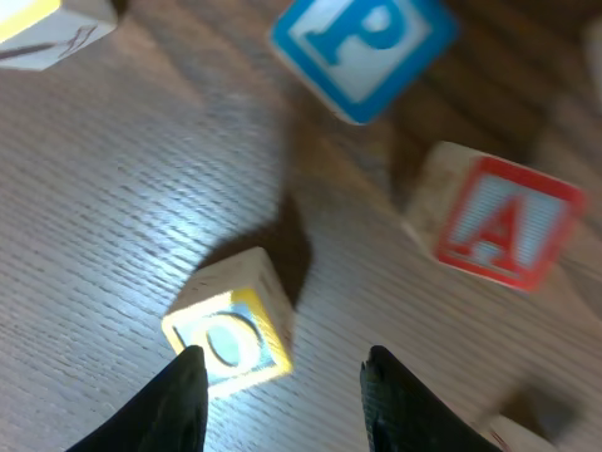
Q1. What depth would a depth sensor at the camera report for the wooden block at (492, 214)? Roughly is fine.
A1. 10 centimetres.

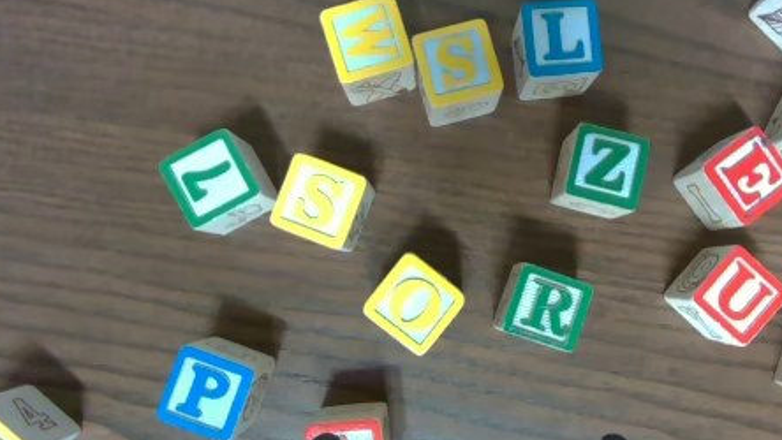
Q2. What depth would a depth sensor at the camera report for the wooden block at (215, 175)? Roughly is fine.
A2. 22 centimetres.

